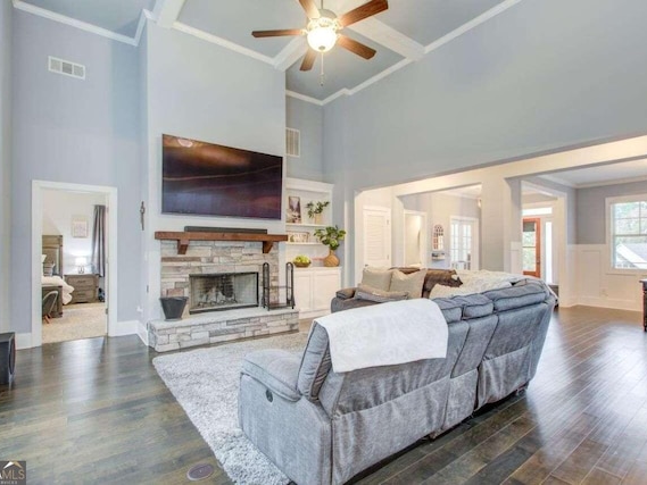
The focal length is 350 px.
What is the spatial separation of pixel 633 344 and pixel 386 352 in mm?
4729

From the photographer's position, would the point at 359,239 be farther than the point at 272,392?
Yes

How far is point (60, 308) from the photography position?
5997mm

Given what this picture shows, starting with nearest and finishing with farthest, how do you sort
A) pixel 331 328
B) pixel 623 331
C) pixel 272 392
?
pixel 331 328 → pixel 272 392 → pixel 623 331

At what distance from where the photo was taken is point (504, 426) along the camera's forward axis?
2487 millimetres

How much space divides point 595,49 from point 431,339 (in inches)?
140

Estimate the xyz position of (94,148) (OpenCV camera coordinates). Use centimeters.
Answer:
(-312, -129, 473)

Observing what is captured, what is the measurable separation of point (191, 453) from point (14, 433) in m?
1.30

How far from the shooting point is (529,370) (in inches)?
118

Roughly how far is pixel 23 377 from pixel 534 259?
10.8 metres

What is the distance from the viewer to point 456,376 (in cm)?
232

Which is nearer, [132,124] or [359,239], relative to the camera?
[132,124]

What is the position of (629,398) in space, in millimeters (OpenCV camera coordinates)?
(2570, 1311, 2998)

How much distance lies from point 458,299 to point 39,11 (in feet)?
19.3

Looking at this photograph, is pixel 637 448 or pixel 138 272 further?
pixel 138 272

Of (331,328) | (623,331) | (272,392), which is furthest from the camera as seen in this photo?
(623,331)

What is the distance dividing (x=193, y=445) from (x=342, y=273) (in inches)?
177

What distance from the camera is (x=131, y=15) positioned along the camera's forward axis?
4.45m

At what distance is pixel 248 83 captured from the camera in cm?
530

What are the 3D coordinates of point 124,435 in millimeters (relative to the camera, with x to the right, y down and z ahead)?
(-1330, 1291, 2315)

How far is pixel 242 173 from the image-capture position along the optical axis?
5.06m

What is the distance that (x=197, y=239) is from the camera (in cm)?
454

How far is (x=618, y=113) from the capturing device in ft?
11.0
